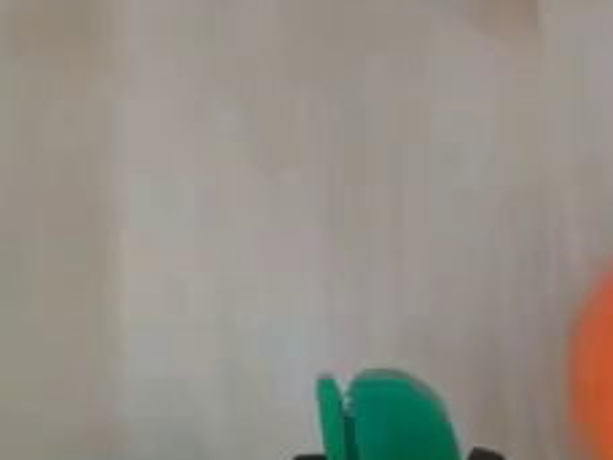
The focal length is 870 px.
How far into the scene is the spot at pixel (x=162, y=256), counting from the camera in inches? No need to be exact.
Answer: 7
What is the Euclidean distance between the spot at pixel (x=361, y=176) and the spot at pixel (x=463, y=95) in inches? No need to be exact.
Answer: 1
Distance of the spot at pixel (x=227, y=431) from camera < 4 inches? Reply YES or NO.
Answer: NO
